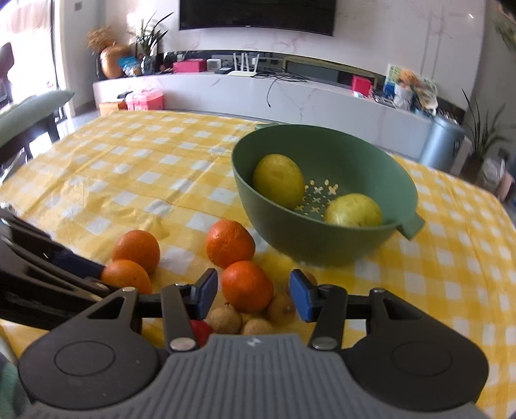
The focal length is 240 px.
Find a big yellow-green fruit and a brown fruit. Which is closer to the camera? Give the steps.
Big yellow-green fruit: at (278, 178), depth ≈ 25.5 cm
Brown fruit: at (257, 326), depth ≈ 16.5 cm
Compare the depths: 16.5 < 25.5
Closer: brown fruit
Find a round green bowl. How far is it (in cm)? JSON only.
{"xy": [337, 163], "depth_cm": 31.4}
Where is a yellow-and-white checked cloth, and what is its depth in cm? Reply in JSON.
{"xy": [156, 172], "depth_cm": 34.7}
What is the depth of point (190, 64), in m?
1.672
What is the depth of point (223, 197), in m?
0.308
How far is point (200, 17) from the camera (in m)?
1.376
